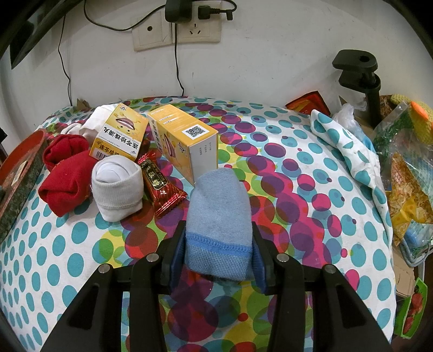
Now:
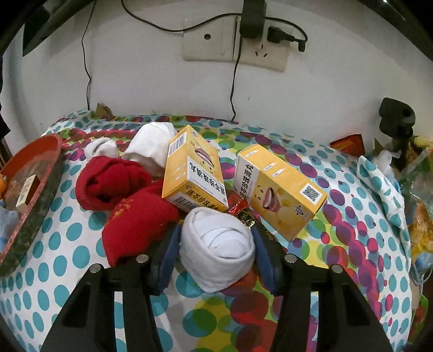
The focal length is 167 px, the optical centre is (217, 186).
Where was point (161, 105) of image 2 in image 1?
[125, 93]
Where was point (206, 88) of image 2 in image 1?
[156, 71]
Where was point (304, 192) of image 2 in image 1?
[188, 131]
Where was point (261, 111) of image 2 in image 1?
[205, 82]
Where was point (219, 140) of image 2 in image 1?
hidden
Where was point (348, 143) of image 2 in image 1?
[304, 102]
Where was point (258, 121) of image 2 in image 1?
[206, 92]
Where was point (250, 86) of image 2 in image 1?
[191, 62]
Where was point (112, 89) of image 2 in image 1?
[89, 84]
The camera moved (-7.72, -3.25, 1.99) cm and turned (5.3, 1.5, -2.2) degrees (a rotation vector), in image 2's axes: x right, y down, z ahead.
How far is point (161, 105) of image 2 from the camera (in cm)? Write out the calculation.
In image 1: (125, 93)
Lens distortion: too large to triangulate
Depth ≈ 21.1 cm
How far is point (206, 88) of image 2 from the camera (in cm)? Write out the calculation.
In image 1: (156, 71)
Lens distortion: too large to triangulate
Depth ≈ 18.9 cm
